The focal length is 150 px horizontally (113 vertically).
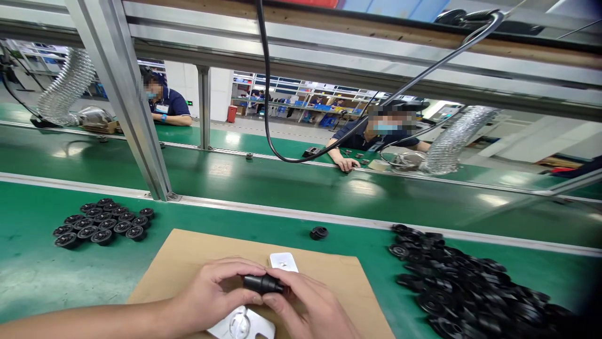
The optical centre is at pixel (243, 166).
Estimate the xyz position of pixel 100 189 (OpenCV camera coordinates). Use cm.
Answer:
(-41.8, 8.9, 42.8)

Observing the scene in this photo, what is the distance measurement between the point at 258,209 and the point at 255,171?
29.8 centimetres

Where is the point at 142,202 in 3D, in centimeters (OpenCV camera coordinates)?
(-30.5, 14.0, 44.0)

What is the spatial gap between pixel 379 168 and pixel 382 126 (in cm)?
37.9

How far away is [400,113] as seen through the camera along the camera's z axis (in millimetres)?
843

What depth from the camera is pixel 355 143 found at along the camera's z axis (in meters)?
1.109

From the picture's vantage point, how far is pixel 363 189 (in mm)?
732

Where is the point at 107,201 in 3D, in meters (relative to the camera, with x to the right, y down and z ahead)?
(-0.358, 0.120, 0.384)

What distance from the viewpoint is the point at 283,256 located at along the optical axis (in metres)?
0.309

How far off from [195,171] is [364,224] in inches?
25.14

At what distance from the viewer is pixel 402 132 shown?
865mm

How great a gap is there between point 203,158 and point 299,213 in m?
0.518

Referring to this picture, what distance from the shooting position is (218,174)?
646mm

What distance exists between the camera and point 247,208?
449 mm

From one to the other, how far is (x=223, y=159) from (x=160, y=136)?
0.805 meters

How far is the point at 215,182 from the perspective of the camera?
613mm

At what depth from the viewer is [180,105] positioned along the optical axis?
1.071 metres

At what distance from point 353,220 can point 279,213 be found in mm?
250
